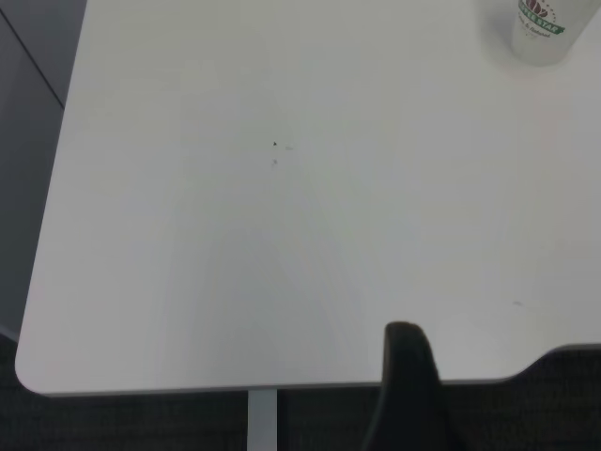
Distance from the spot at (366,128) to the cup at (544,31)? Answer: 18.7 cm
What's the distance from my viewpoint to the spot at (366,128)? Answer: 56.0 cm
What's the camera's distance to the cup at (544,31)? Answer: 54.6 cm
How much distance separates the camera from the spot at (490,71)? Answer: 58.3 cm
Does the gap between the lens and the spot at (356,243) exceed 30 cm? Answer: yes
